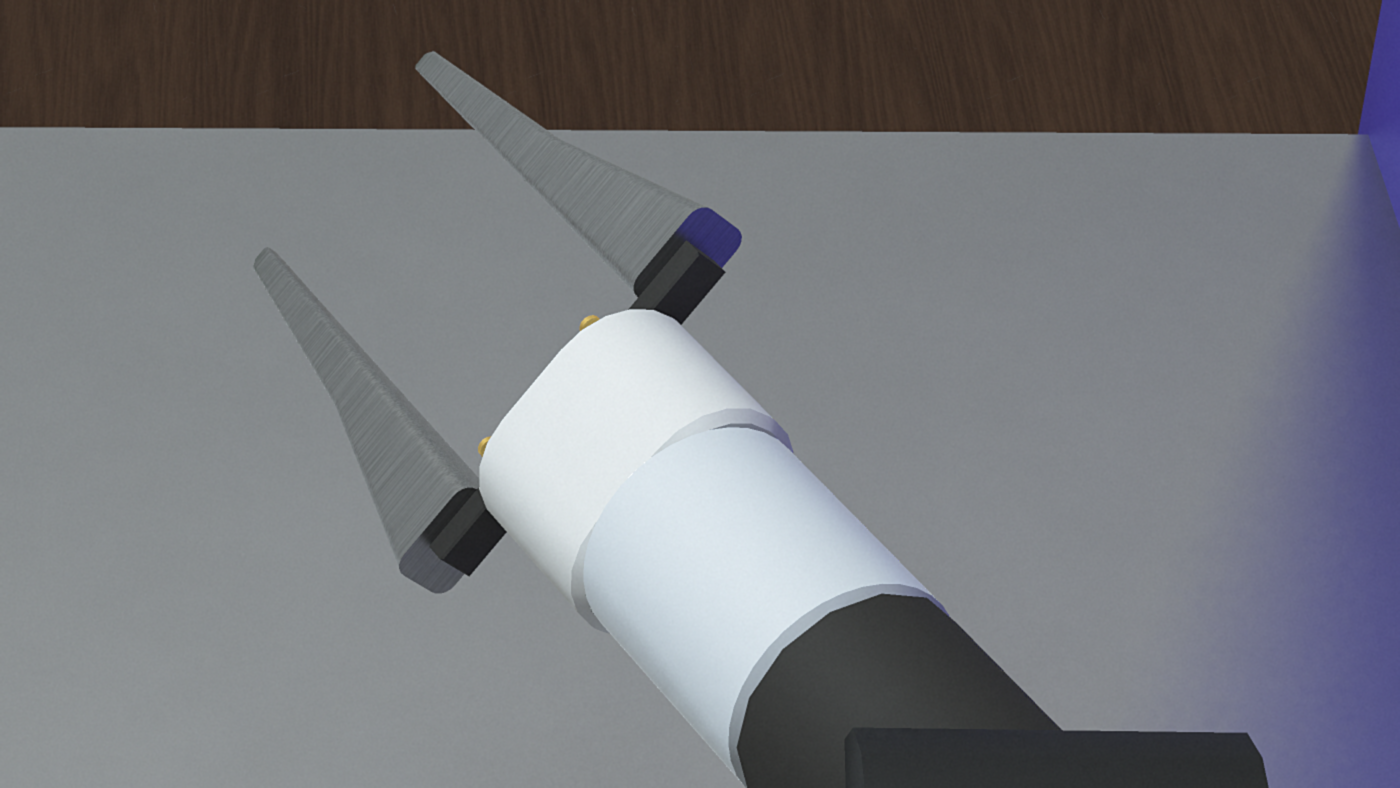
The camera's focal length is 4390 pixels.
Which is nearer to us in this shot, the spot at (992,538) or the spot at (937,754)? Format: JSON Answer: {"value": "spot at (937,754)"}
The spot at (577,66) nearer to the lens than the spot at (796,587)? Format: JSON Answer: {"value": false}
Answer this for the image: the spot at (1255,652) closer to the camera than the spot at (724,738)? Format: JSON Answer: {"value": false}
